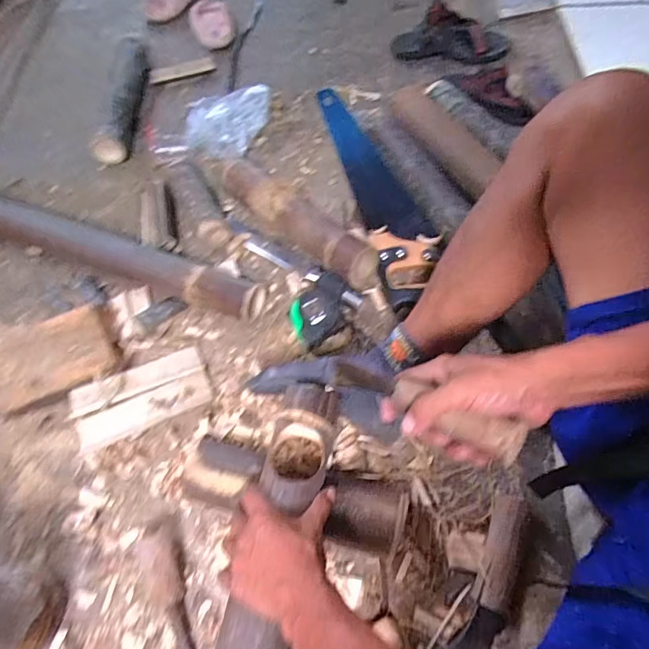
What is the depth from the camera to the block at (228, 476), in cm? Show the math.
Opposite edges: (188, 455), (256, 478)
Real size across the view: about 9.3 cm
Apparent size = sqrt((256 - 188)^2 + (478 - 455)^2) = 72 px
Focal length: about 440 px
Depth = focal length * real size / apparent size = 440 * 9.3 / 72 = 56.8 cm
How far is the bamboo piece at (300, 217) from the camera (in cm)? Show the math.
Opposite edges: (220, 168), (379, 280)
Real size across the view: about 33.5 cm
Apparent size = sqrt((379 - 220)^2 + (280 - 168)^2) = 194 px
Depth = focal length * real size / apparent size = 440 * 33.5 / 194 = 76.0 cm
